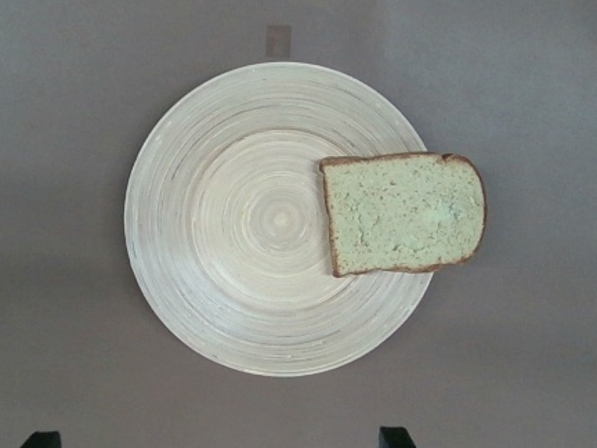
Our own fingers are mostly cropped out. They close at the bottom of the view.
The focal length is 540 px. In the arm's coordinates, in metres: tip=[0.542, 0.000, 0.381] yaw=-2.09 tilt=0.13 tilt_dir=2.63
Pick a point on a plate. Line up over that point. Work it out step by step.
Plate: pixel (223, 206)
Spot straight below the gripper: (246, 218)
Error right in the image ≈ -0.022 m
Error up in the image ≈ 0.013 m
Image right, in the arm's axes = (cos(yaw), sin(yaw)) = (cos(-2.09), sin(-2.09)) = (-0.496, -0.868)
Image up, in the arm's axes = (-sin(yaw), cos(yaw)) = (0.868, -0.496)
Move = error right × image right + error up × image up = -0.022 × (-0.496, -0.868) + 0.013 × (0.868, -0.496) = (0.022, 0.013) m
Goal = tip + move = (0.542, 0.000) + (0.022, 0.013) = (0.564, 0.013) m
Length of the move = √(0.022² + 0.013²) = 0.026 m
Lined up already (within 0.02 m)? 0.026 ≥ 0.02, so no
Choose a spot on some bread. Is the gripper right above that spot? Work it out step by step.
Bread: pixel (408, 213)
Spot straight below the gripper: (246, 218)
Error right in the image ≈ 0.147 m
Error up in the image ≈ 0.009 m
Image right, in the arm's axes = (cos(yaw), sin(yaw)) = (cos(-2.09), sin(-2.09)) = (-0.496, -0.868)
Image up, in the arm's axes = (-sin(yaw), cos(yaw)) = (0.868, -0.496)
Move = error right × image right + error up × image up = 0.147 × (-0.496, -0.868) + 0.009 × (0.868, -0.496) = (-0.065, -0.132) m
Goal = tip + move = (0.542, 0.000) + (-0.065, -0.132) = (0.477, -0.132) m
Length of the move = √((-0.065)² + (-0.132)²) = 0.147 m
Lined up (within 0.02 m)? 0.147 ≥ 0.02, so no
